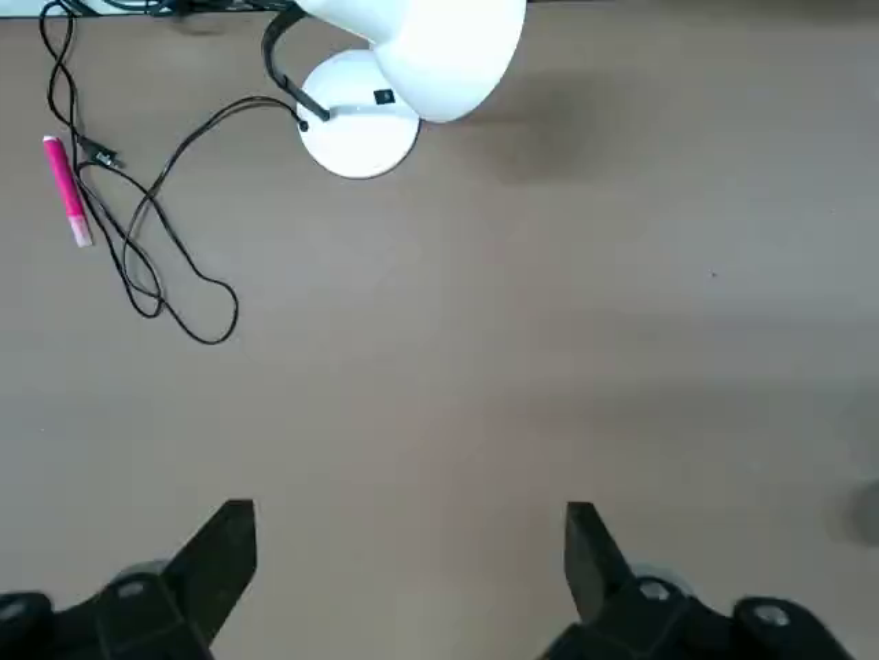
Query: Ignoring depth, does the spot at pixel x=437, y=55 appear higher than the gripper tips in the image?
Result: yes
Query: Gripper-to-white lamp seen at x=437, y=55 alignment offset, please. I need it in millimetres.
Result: right: 2 mm; up: 196 mm
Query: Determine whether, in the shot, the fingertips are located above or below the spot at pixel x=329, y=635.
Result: above
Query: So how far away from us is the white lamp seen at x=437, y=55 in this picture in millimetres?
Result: 314 mm
